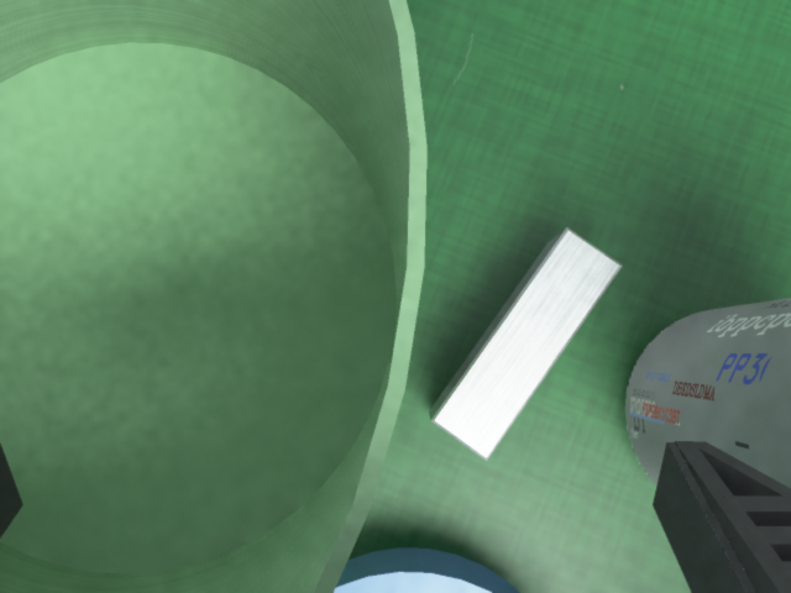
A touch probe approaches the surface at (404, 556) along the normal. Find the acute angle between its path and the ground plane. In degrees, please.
0
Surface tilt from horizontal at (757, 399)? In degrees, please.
90
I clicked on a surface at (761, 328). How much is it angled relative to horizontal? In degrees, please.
90
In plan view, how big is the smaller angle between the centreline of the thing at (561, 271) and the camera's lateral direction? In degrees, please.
54
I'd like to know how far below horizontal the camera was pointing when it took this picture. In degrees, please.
85
